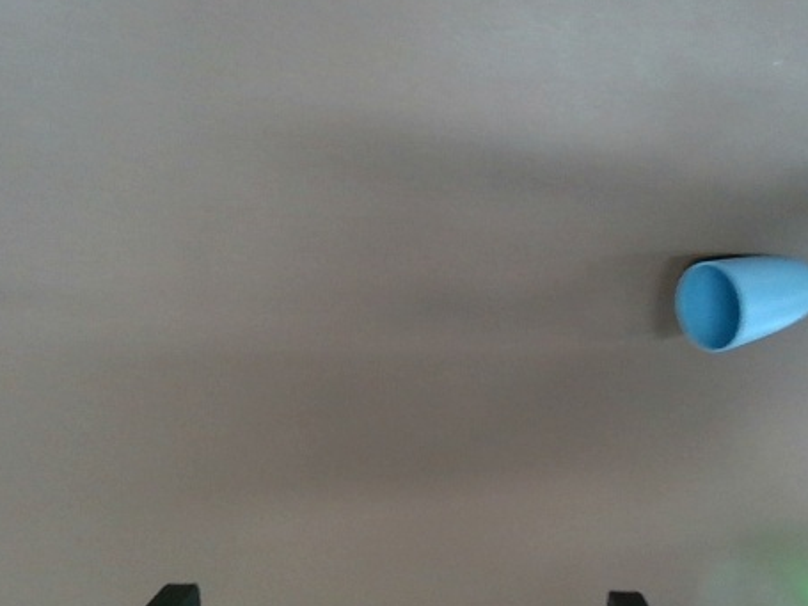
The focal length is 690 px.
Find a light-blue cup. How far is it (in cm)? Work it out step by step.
Pixel: (752, 306)
Endpoints: (742, 259), (755, 339)
Span in pixels = √((755 - 742)² + (339 - 259)²) = 81 px
Real span ≈ 6.9 cm
Distance from the camera = focal length × real span / span in pixels = 690 × 6.9 / 81 = 58.8 cm
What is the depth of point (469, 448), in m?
0.612
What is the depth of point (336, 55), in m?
0.450
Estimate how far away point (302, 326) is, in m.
0.515
